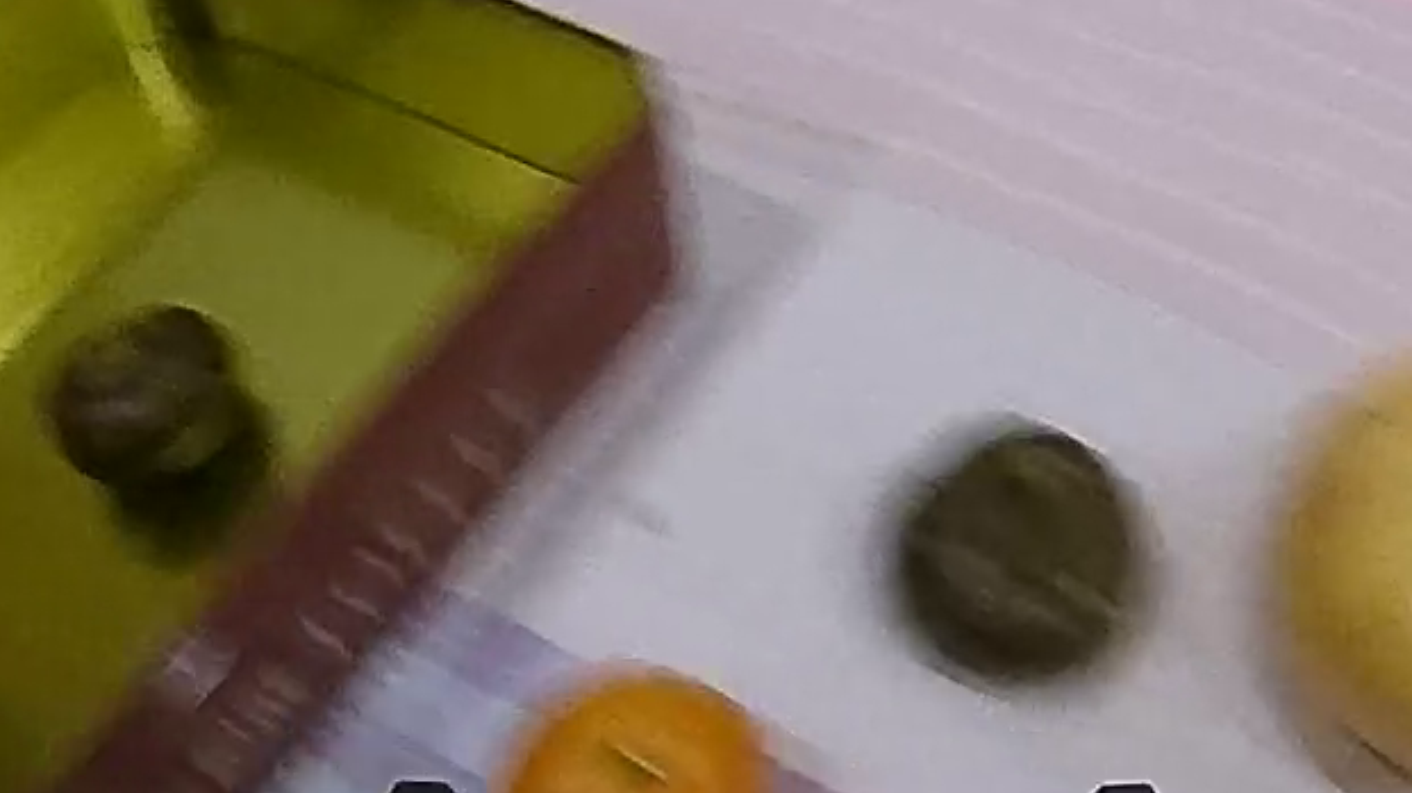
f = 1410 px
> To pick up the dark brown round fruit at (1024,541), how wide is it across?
41 mm
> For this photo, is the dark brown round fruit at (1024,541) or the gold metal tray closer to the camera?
the dark brown round fruit
